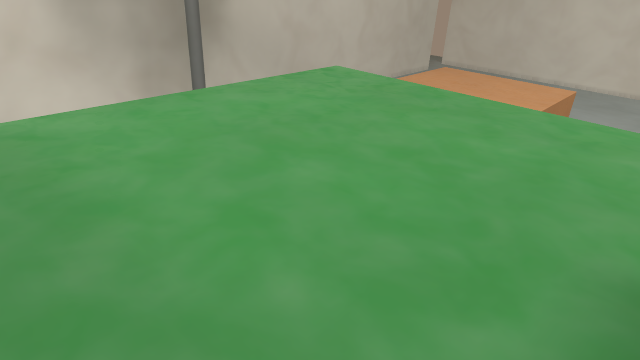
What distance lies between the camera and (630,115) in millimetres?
3290

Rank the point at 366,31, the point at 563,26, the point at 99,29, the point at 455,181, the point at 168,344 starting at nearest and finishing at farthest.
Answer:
the point at 168,344, the point at 455,181, the point at 99,29, the point at 366,31, the point at 563,26

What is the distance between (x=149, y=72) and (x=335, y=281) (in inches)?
97.69

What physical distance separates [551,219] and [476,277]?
84 millimetres

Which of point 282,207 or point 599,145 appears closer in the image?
point 282,207

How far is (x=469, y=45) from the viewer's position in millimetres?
4659

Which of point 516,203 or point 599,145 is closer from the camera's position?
point 516,203

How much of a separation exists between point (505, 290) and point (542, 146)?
0.212m

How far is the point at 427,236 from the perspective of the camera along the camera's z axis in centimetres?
22.2

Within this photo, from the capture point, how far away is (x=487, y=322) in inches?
6.61

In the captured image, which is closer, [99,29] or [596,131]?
[596,131]

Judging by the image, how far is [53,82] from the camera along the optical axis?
2.042 metres

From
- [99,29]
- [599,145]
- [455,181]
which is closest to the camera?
[455,181]

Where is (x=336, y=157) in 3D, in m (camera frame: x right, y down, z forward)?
(0.012, -0.017, 0.313)

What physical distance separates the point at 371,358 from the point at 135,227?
5.50 inches

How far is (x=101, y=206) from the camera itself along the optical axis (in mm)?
236

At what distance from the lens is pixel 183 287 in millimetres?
179

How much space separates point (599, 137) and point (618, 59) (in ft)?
14.141

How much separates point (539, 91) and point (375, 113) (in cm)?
106.4

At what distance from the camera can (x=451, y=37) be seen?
4774 mm

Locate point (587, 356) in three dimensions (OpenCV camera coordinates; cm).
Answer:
(9.9, 6.6, 15.5)

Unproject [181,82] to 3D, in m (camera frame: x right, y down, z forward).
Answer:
(-0.843, -0.594, 2.533)

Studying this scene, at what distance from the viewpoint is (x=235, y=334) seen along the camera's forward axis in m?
0.157
